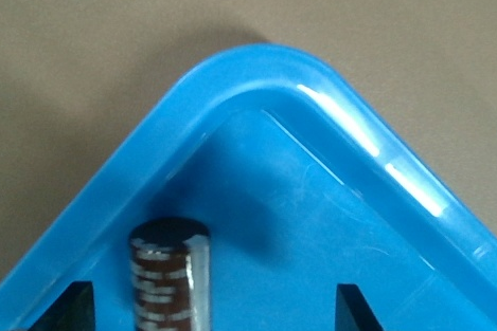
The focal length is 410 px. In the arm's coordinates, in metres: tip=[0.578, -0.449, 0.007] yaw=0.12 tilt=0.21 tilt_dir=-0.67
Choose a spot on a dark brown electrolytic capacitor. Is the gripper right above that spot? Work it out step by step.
Dark brown electrolytic capacitor: at (171, 290)
Going straight down, the gripper lands at: (212, 291)
Offset right in the picture: about -0.015 m
Offset up in the picture: about 0.023 m
Picture right, in the arm's axes = (cos(yaw), sin(yaw)) = (cos(0.12), sin(0.12)) = (0.993, 0.120)
Picture up, in the arm's axes = (-sin(yaw), cos(yaw)) = (-0.120, 0.993)
Move = offset right * picture right + offset up * picture up = -0.015 * (0.993, 0.120) + 0.023 * (-0.120, 0.993) = (-0.018, 0.021) m
Target = tip + move = (0.578, -0.449) + (-0.018, 0.021) = (0.560, -0.428) m
Distance to move = sqrt((-0.018)^2 + 0.021^2) = 0.028 m
Lined up (within 0.02 m)? 0.028 >= 0.02, so no
